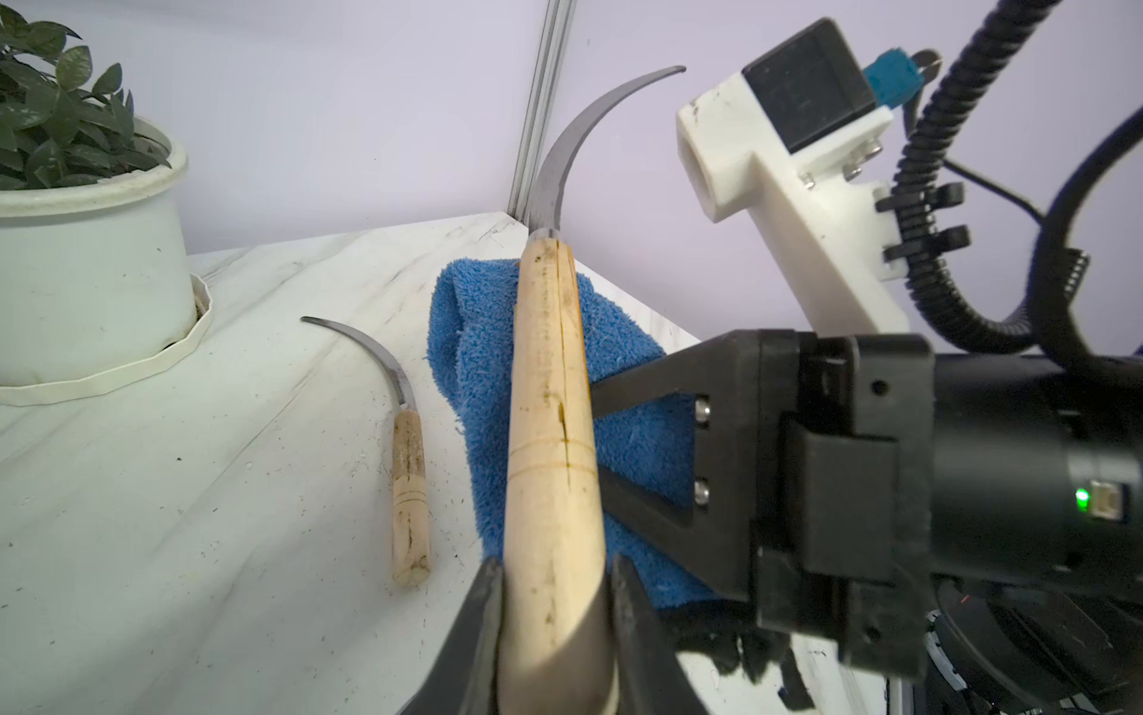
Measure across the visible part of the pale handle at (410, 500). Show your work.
True span ≈ 12.5 cm
Edges: (410, 410), (411, 585)
Apparent span = √((411 − 410)² + (585 − 410)²) = 175 px
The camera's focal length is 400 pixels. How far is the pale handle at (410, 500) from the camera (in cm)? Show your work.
Depth = focal length × true span ÷ apparent span = 400 × 12.5 ÷ 175 = 28.6 cm
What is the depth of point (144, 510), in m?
0.244
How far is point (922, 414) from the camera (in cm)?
7.5
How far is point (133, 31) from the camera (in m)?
0.337
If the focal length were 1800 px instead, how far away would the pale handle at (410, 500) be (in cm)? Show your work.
Depth = focal length × true span ÷ apparent span = 1800 × 12.5 ÷ 175 = 128.6 cm
